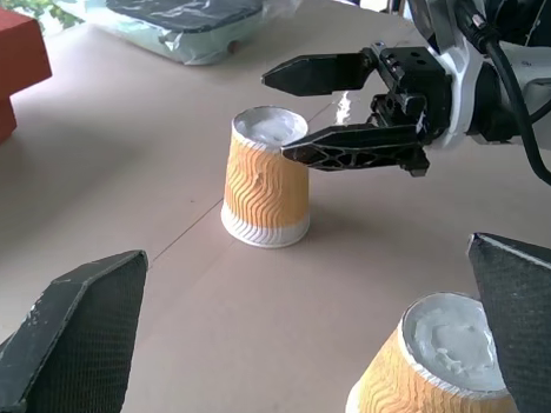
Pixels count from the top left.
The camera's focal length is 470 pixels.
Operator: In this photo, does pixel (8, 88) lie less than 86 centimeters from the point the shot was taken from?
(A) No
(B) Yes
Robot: (B)
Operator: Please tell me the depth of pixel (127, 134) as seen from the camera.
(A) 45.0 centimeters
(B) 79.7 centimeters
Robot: (A)
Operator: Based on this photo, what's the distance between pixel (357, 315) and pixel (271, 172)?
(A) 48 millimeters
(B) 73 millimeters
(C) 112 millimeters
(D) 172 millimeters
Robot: (C)
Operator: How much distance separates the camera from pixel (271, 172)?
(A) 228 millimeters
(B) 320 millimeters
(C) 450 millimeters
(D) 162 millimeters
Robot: (B)
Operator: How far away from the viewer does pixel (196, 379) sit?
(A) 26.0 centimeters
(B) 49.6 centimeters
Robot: (A)
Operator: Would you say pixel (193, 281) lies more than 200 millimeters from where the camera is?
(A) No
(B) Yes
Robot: (B)
